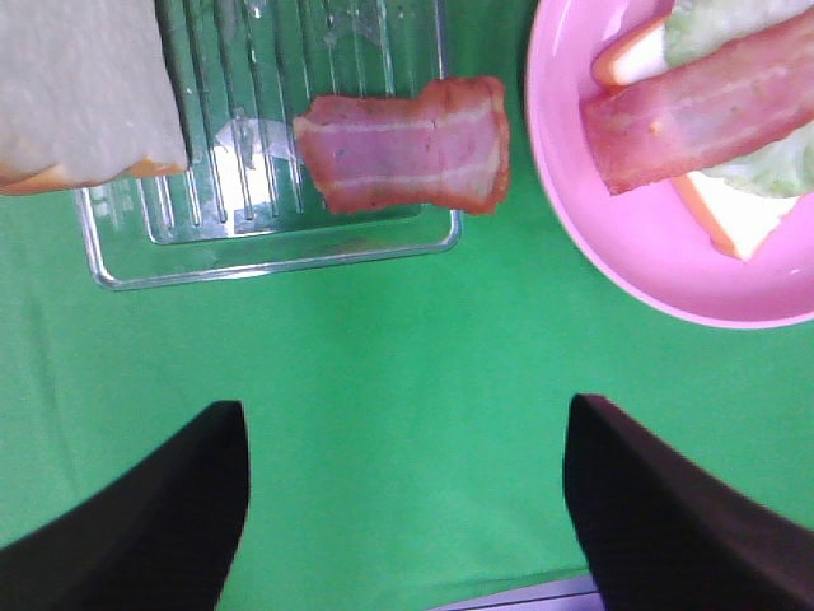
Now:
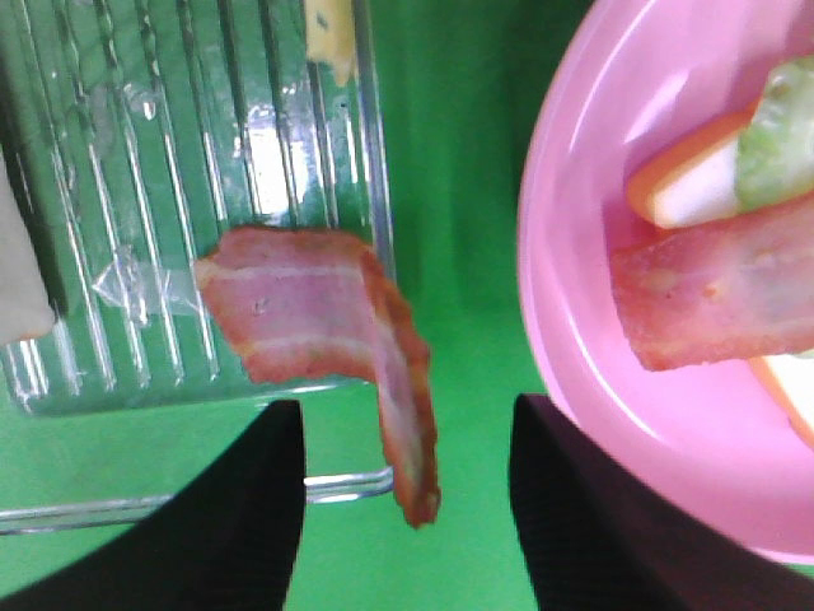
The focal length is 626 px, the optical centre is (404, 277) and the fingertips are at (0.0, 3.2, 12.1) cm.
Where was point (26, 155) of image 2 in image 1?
[171, 40]
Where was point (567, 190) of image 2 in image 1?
[554, 68]
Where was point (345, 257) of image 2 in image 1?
[400, 116]
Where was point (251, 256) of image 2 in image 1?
[333, 116]
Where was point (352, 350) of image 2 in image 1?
[407, 184]
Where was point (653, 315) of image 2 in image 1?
[615, 149]
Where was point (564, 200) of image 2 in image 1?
[552, 75]
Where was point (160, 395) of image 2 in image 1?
[261, 225]
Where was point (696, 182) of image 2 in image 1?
[639, 53]
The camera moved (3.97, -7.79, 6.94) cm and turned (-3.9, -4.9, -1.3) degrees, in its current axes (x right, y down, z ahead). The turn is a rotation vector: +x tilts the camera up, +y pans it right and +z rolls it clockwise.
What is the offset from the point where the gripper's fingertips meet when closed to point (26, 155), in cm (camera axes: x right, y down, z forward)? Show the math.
Match in image 1: (171, 40)
Lens distortion: small
With the camera's turn undone = (171, 40) rotated by (3.9, 4.9, 1.3) degrees = (230, -7)
Disparity in x = 230 - 26 = 204 px
Pixels from centre = 230 - 404 = -174 px
Depth = (focal length * move right - pixels from centre * move ahead) / disparity = (626 * 3.97 - (-174) * 6.94) / 204 = (2485.22 - (-1207.56)) / 204 = 3692.78 / 204 = 18.1 cm
Right of the camera = (x - centre x) * depth / focal length = (26 - 404) * 18.1 / 626 = -10.9 cm
Down from the camera = (y - centre y) * depth / focal length = (155 - 277) * 18.1 / 626 = -3.5 cm
From the fingertips = (right, down, depth) - fingertips = (-10.9, -3.5, 18.1) - (0.0, 3.2, 12.1) = (-10.9, -6.7, 6.0) cm
Between the fingers? no
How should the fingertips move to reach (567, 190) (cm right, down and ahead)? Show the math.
Match in image 1: (554, 68)
Lens distortion: small
With the camera's turn undone = (554, 68) rotated by (3.9, 4.9, 1.3) degrees = (622, 18)
Disparity in y = 18 - 190 = -172 px
Pixels from centre = 18 - 277 = -259 px
Depth = (focal length * move down - pixels from centre * move ahead) / disparity = (626 * (-7.79) - (-259) * 6.94) / (-172) = (-4876.54 - (-1797.46)) / (-172) = -3079.08 / (-172) = 17.9 cm
Right of the camera = (x - centre x) * depth / focal length = (567 - 404) * 17.9 / 626 = 4.7 cm
Down from the camera = (y - centre y) * depth / focal length = (190 - 277) * 17.9 / 626 = -2.5 cm
From the fingertips = (right, down, depth) - fingertips = (4.7, -2.5, 17.9) - (0.0, 3.2, 12.1) = (4.7, -5.7, 5.8) cm
Between the fingers? no
